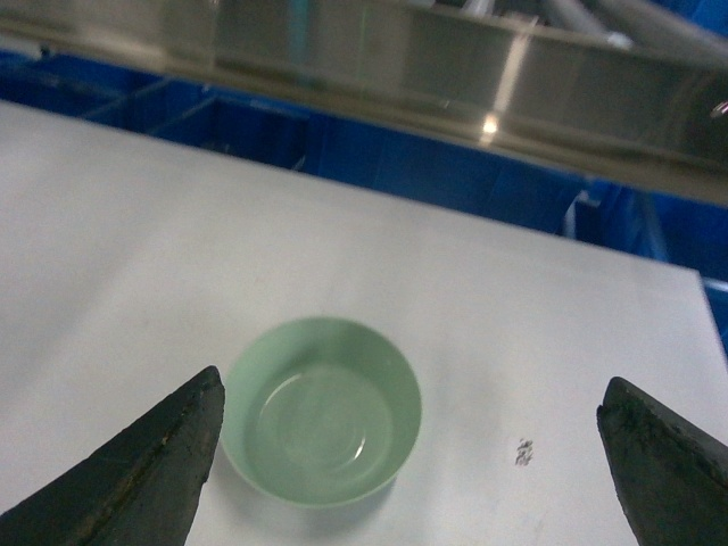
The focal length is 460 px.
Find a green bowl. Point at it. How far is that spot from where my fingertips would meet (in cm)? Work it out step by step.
Where the fingertips would meet: at (412, 385), depth ≈ 10.1 cm
Green bowl: at (321, 411), depth ≈ 31.8 cm
Ahead = object depth - fingertip depth = 31.8 - 10.1 = 21.7 cm
Right of the fingertips ≈ -4.4 cm
Down from the fingertips ≈ 6.7 cm
Distance = sqrt(ahead^2 + right^2 + down^2) = sqrt(21.7^2 + (-4.4)^2 + 6.7^2) = 23.1 cm
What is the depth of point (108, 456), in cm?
7.2
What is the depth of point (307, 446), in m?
0.302
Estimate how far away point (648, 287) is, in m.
0.447
